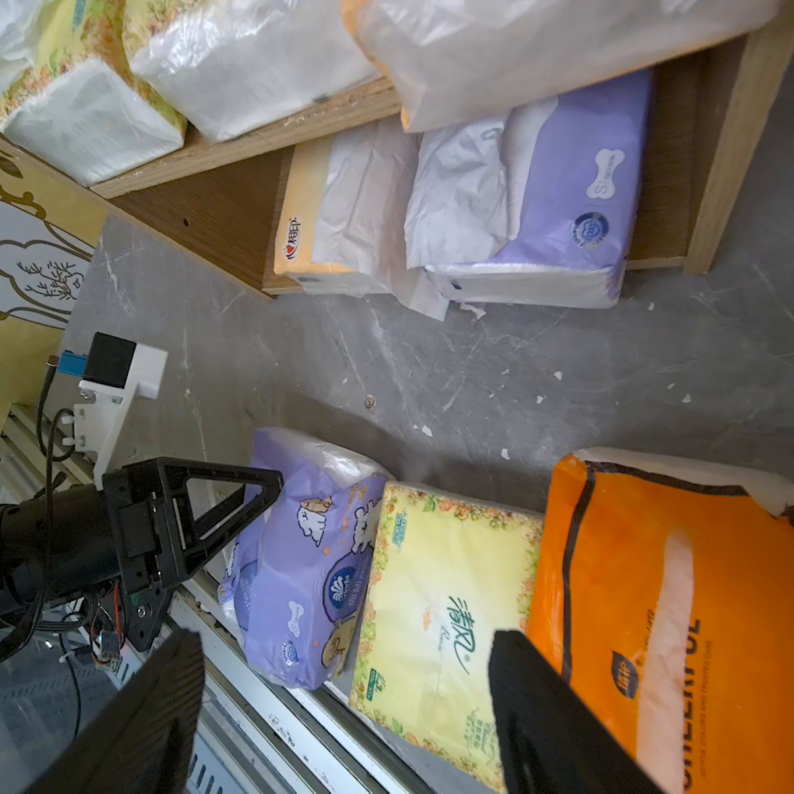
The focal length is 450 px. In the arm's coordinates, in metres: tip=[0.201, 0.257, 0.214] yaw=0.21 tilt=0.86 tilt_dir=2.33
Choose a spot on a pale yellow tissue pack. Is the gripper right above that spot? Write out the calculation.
Pale yellow tissue pack: at (454, 547)
Where the gripper would land: (501, 578)
Offset right in the image ~ -0.023 m
Offset up in the image ~ 0.012 m
Image right, in the arm's axes = (cos(yaw), sin(yaw)) = (cos(0.21), sin(0.21)) = (0.978, 0.208)
Image up, in the arm's axes = (-sin(yaw), cos(yaw)) = (-0.208, 0.978)
Move = offset right * image right + offset up * image up = -0.023 * (0.978, 0.208) + 0.012 * (-0.208, 0.978) = (-0.025, 0.007) m
Goal = tip + move = (0.201, 0.257) + (-0.025, 0.007) = (0.176, 0.264) m
Length of the move = sqrt((-0.025)**2 + 0.007**2) = 0.026 m
Lined up (within 0.02 m)? 0.026 >= 0.02, so no
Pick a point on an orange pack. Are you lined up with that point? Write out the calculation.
Orange pack: at (689, 552)
Where the gripper would land: (501, 578)
Offset right in the image ~ 0.076 m
Offset up in the image ~ 0.015 m
Image right, in the arm's axes = (cos(yaw), sin(yaw)) = (cos(0.21), sin(0.21)) = (0.978, 0.208)
Image up, in the arm's axes = (-sin(yaw), cos(yaw)) = (-0.208, 0.978)
Move = offset right * image right + offset up * image up = 0.076 * (0.978, 0.208) + 0.015 * (-0.208, 0.978) = (0.071, 0.030) m
Goal = tip + move = (0.201, 0.257) + (0.071, 0.030) = (0.272, 0.287) m
Length of the move = sqrt(0.071**2 + 0.030**2) = 0.077 m
Lined up (within 0.02 m)? 0.077 >= 0.02, so no
